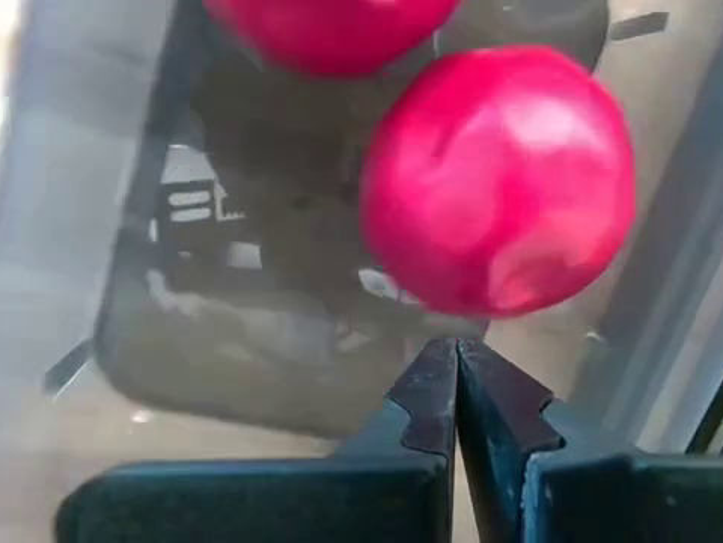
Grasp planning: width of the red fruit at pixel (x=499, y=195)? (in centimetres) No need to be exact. Roughly 6 cm.
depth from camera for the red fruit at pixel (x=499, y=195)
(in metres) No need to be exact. That's 0.10 m.
